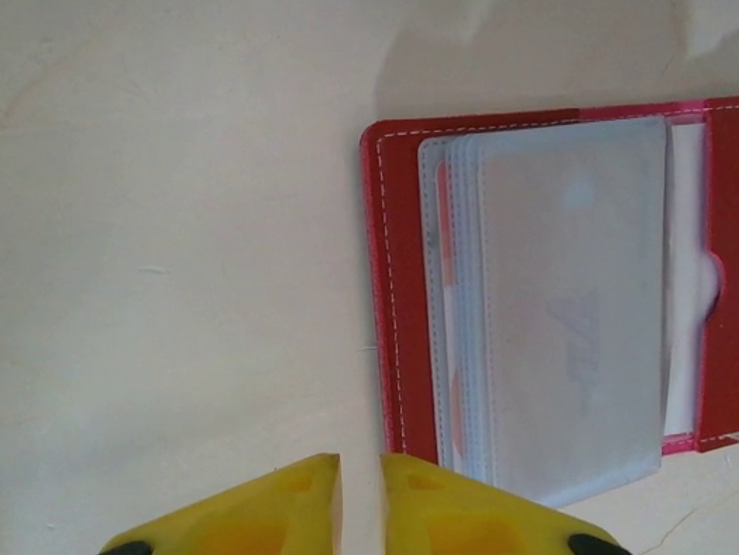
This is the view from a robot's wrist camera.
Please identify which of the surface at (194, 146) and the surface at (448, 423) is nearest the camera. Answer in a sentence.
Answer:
The surface at (194, 146) is nearer.
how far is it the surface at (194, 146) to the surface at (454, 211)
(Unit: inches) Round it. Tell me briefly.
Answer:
Estimated: 2 inches.
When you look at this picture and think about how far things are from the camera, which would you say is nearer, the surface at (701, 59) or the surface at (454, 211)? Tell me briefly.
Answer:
Looks like the surface at (454, 211).
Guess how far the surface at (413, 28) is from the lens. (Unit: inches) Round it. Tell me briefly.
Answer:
5 inches, roughly.
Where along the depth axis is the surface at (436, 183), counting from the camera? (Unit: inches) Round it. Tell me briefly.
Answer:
Maybe 5 inches.
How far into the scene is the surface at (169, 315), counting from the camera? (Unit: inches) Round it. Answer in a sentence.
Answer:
It's 4 inches away.
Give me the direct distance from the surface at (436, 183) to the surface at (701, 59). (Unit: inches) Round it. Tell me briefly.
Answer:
Roughly 4 inches in a straight line.
